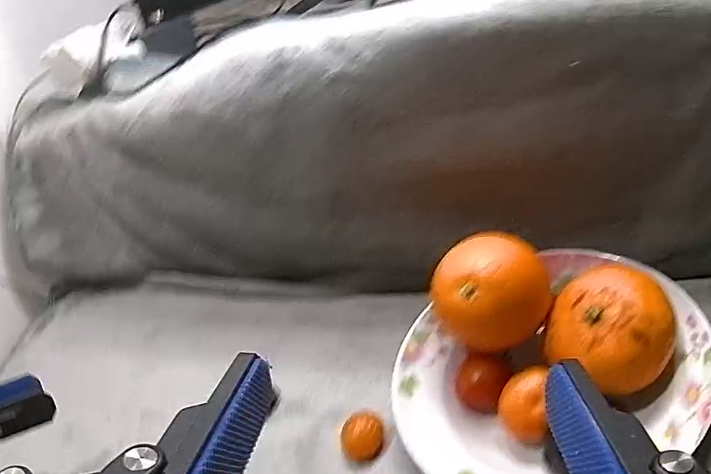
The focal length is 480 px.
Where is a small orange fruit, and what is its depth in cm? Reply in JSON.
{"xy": [614, 323], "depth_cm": 21.4}
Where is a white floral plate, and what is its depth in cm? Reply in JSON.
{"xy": [462, 449], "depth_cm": 22.7}
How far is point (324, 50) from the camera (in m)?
0.264
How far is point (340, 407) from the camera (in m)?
0.287
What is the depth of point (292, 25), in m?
0.287
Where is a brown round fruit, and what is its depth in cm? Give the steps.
Pixel: (484, 375)
Endpoints: (468, 408), (493, 354)
Apparent size = sqrt((493 - 468)**2 + (408 - 354)**2) = 60 px
Physical size ~ 3.2 cm
Distance from the camera = focal length * physical size / apparent size = 480 * 3.2 / 60 = 25.6 cm
